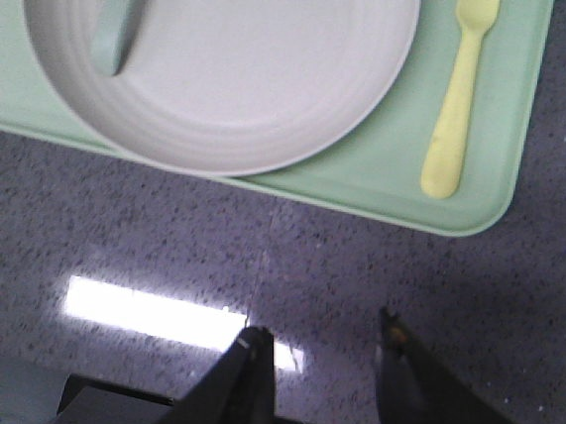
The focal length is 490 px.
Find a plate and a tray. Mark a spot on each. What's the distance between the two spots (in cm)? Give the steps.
Plate: pixel (230, 86), depth ≈ 30.2 cm
Tray: pixel (367, 173), depth ≈ 29.7 cm
Offset across the image ≈ 10.0 cm
Depth offset = 30.2 − 29.7 = 0.5 cm
Straight-line distance = √(offset across the image² + depth offset²) = √(10.0² + 0.5²) = 10.0 cm
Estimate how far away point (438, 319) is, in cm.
28.9
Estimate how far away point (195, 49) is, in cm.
30.4
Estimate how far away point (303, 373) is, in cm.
28.7
